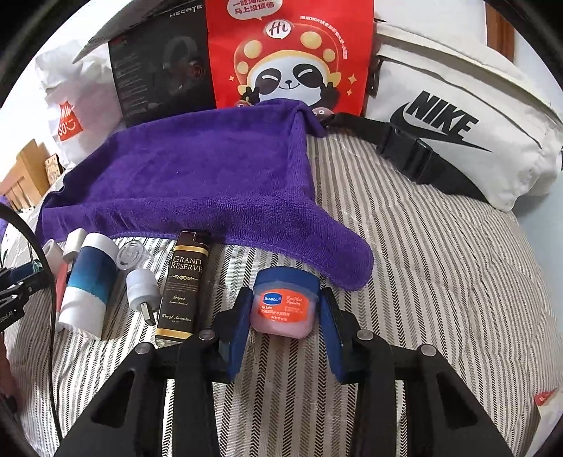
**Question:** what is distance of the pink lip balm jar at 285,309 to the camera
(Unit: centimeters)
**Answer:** about 10.3 centimeters

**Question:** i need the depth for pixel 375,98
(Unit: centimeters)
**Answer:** about 24.4 centimeters

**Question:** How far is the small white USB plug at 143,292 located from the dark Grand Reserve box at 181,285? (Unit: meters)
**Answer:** about 0.027 meters

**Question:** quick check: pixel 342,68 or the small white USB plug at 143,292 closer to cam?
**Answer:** the small white USB plug at 143,292

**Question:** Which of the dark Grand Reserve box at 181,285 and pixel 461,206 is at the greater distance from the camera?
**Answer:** pixel 461,206

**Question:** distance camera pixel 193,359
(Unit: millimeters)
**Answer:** about 60 millimeters

